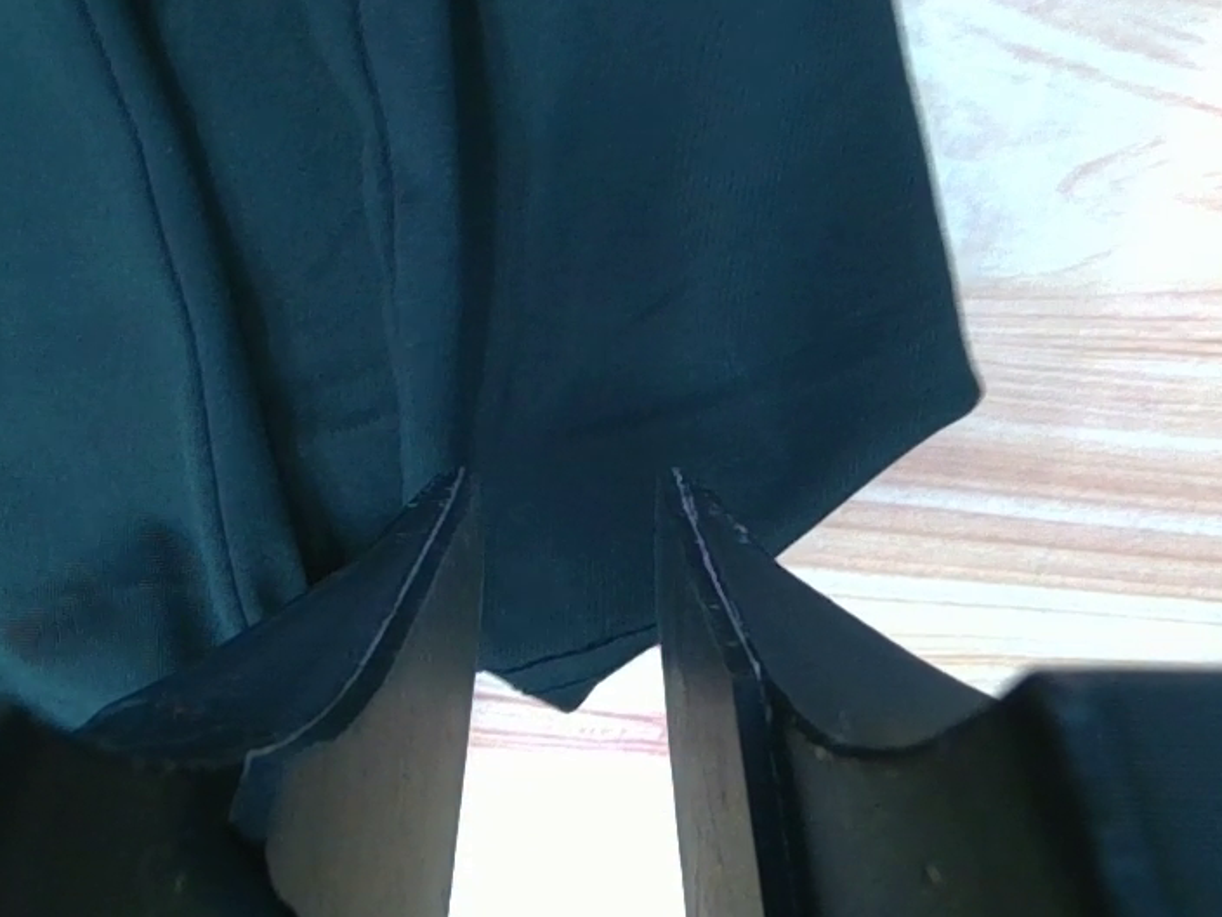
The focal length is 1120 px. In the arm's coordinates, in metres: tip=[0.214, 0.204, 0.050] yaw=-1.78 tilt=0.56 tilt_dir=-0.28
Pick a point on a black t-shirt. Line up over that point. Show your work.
Black t-shirt: pixel (170, 141)
Going straight down, the gripper lands at: (556, 408)
Offset right in the picture: about -0.056 m
Offset up in the picture: about 0.044 m
Picture right, in the arm's axes = (cos(yaw), sin(yaw)) = (cos(-1.78), sin(-1.78)) = (-0.208, -0.978)
Picture up, in the arm's axes = (-sin(yaw), cos(yaw)) = (0.978, -0.208)
Move = offset right * picture right + offset up * picture up = -0.056 * (-0.208, -0.978) + 0.044 * (0.978, -0.208) = (0.055, 0.046) m
New position = tip + move = (0.214, 0.204) + (0.055, 0.046) = (0.269, 0.250) m
Length of the move = sqrt(0.055^2 + 0.046^2) = 0.072 m
Already lined up (within 0.02 m)? 0.072 >= 0.02, so no
